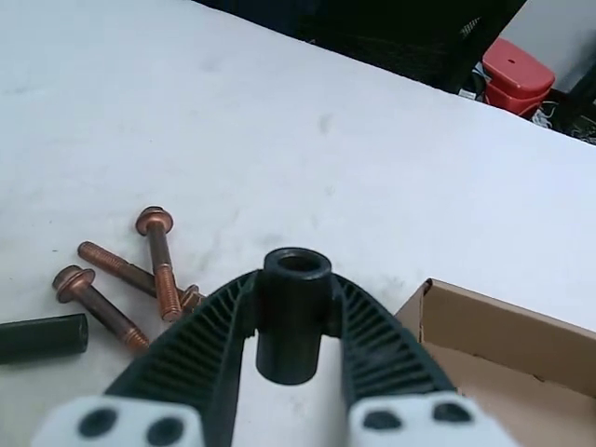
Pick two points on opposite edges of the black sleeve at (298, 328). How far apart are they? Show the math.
Physical size ≈ 4.2 cm
Opposite edges: (298, 248), (298, 384)
Apparent size = 384 - 248 = 136 px
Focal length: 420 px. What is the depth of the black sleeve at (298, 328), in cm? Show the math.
Depth = focal length × physical size / apparent size = 420 × 4.2 / 136 = 13.0 cm
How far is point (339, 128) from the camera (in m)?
0.388
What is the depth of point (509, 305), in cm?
22.1
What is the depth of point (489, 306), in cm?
22.0
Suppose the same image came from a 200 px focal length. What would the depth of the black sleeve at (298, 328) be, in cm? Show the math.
Depth = focal length × physical size / apparent size = 200 × 4.2 / 136 = 6.2 cm
